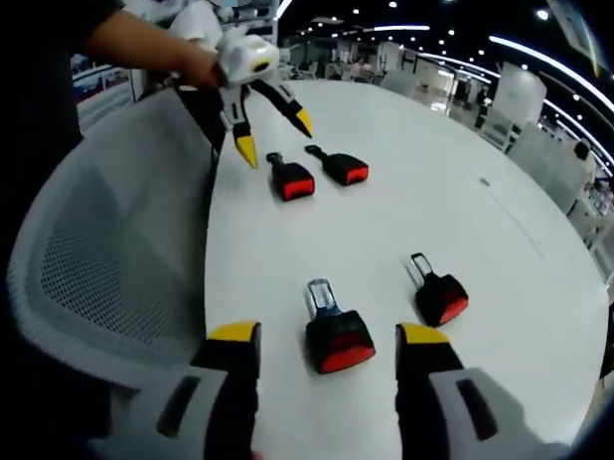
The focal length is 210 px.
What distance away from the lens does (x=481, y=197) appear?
13.72 inches

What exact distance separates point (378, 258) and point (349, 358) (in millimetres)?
126

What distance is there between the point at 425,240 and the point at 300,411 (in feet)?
0.83

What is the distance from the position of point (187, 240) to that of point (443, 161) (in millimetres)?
585

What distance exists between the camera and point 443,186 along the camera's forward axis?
0.36 meters

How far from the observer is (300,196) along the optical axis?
0.981 feet

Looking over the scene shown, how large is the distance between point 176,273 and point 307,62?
6.37 m

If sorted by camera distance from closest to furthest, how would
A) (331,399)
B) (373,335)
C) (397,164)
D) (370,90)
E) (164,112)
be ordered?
(331,399) < (373,335) < (164,112) < (397,164) < (370,90)

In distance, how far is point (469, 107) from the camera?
3.46 meters

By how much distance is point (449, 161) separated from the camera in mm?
454

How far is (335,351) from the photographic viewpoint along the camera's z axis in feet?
0.46

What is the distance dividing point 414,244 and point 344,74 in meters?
5.97

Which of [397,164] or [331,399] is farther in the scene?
[397,164]

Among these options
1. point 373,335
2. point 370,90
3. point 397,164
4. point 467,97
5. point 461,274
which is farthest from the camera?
point 467,97

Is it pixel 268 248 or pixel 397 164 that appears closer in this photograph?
pixel 268 248

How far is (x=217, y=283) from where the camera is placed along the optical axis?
20.7 cm

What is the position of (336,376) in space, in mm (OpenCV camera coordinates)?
(23, 125, 147)

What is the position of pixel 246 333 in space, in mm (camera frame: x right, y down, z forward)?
(-30, 51, 92)

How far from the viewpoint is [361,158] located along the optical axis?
0.40 meters

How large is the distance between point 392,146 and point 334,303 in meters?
0.44

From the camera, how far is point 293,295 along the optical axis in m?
0.20

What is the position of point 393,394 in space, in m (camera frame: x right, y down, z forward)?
(0.074, 0.145, 0.130)
